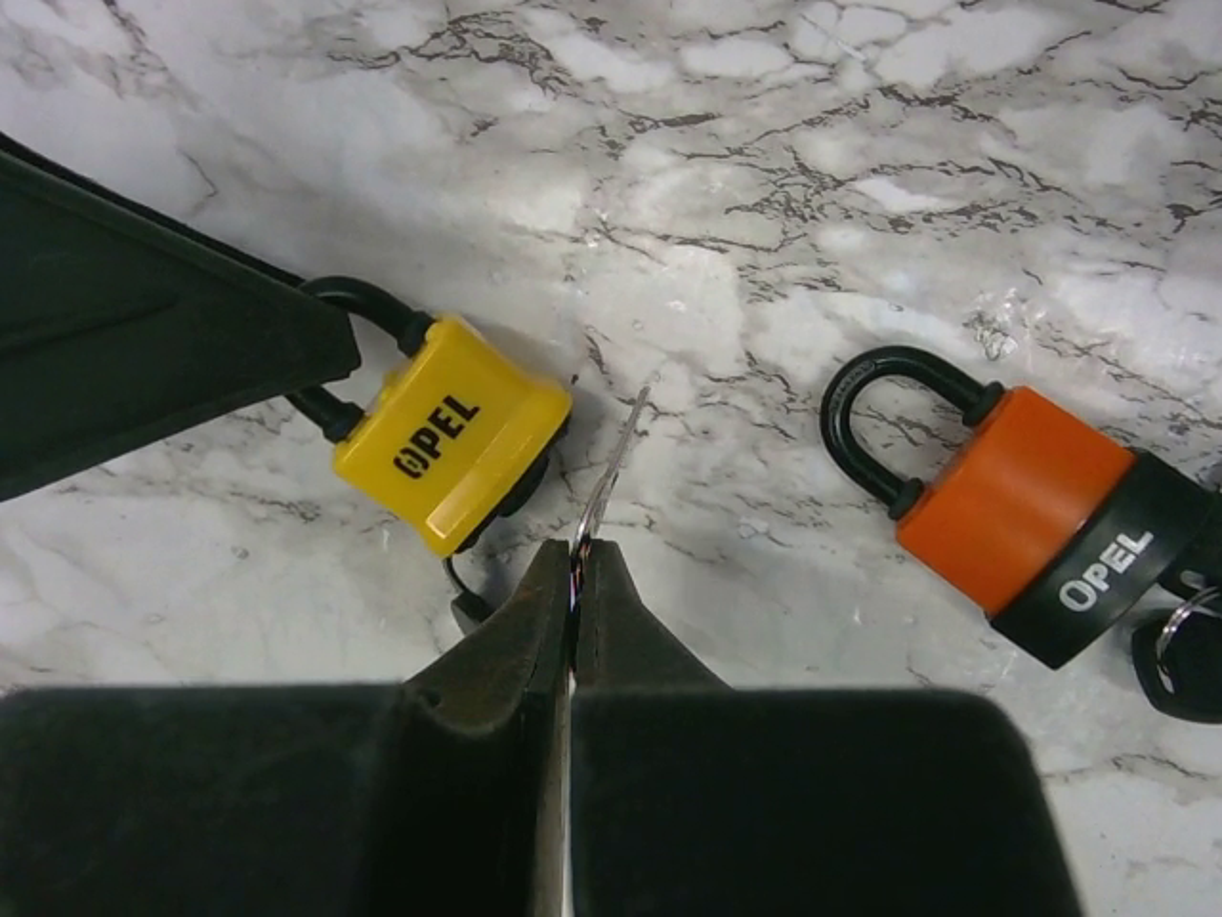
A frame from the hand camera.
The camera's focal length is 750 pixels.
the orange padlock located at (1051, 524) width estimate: 4.1 cm
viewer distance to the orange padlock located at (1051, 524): 14.6 cm
